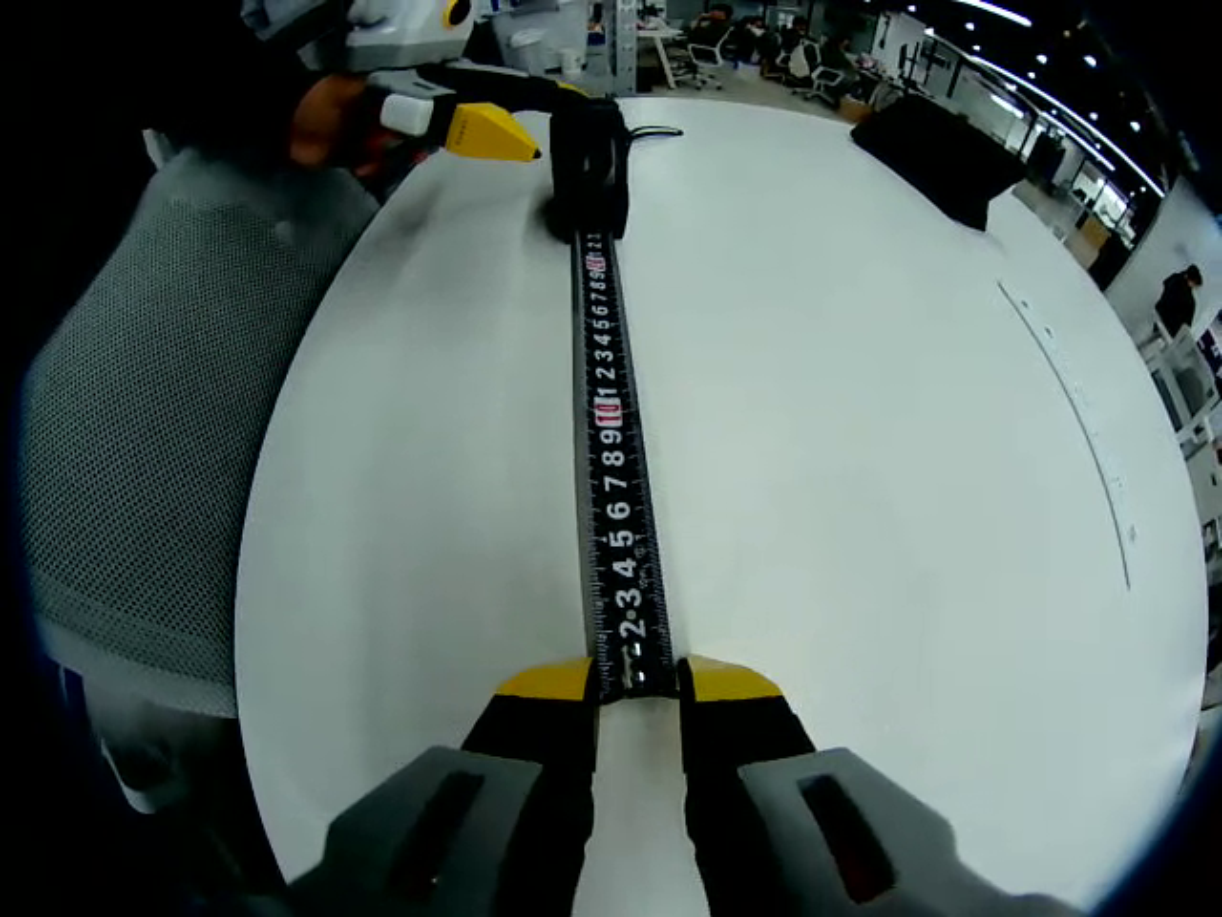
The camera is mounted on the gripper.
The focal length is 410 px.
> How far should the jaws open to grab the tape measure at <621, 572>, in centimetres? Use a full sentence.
The physical width of the tape measure at <621, 572> comes out to 2.4 cm.
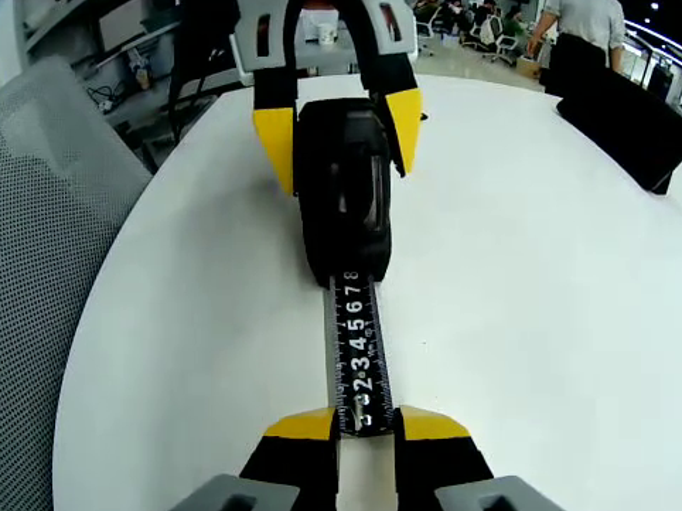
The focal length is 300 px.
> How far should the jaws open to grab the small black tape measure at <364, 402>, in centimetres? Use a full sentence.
The physical width of the small black tape measure at <364, 402> comes out to 2.4 cm.
